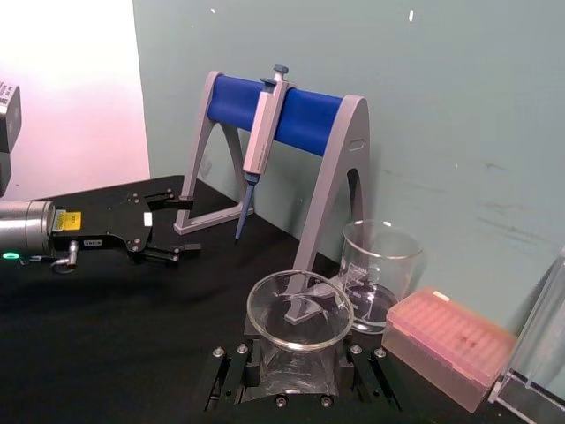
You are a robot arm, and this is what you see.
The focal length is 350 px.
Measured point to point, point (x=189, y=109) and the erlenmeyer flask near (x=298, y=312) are 76 cm apart.
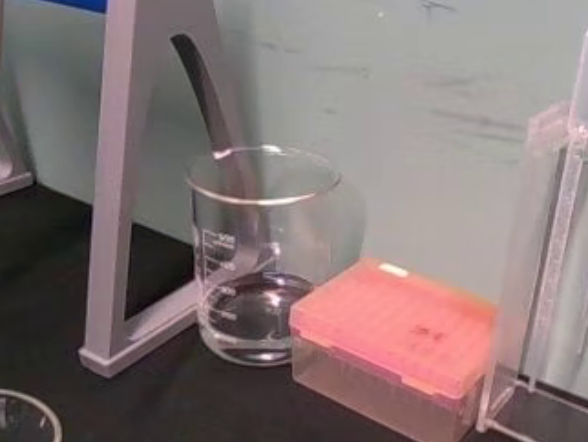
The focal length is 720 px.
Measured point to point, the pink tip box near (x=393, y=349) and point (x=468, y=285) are 9 cm apart.
